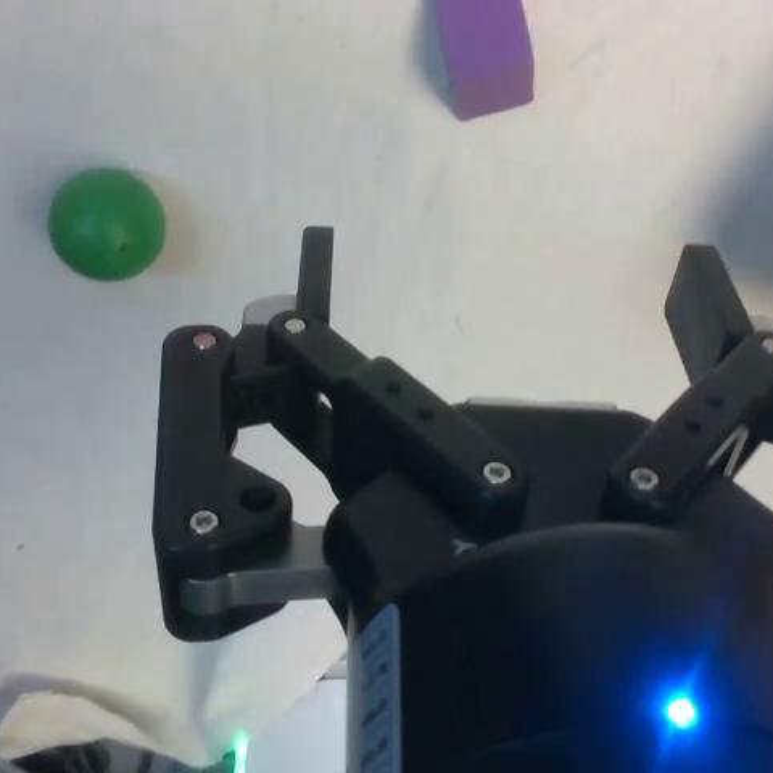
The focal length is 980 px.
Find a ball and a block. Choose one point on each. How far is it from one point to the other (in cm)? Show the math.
Ball: pixel (105, 223), depth ≈ 36.7 cm
Block: pixel (483, 53), depth ≈ 33.4 cm
Offset in the image plane ≈ 14.6 cm
Depth offset = 36.7 - 33.4 = 3.3 cm
Distance = √(offset in the image plane² + depth offset²) = √(14.6² + 3.3²) = 15.0 cm
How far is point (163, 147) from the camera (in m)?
0.39
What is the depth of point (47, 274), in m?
0.43
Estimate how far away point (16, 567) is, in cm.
55.9
